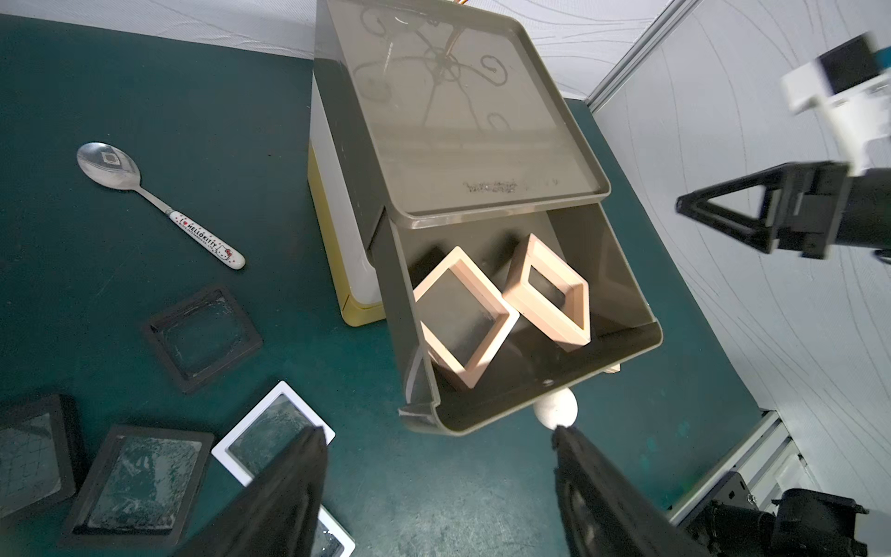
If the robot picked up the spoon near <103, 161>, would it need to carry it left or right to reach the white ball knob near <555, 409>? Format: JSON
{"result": "right"}
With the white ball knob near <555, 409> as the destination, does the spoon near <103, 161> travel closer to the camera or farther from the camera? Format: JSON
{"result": "closer"}
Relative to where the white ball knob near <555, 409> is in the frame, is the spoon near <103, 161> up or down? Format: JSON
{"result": "up"}
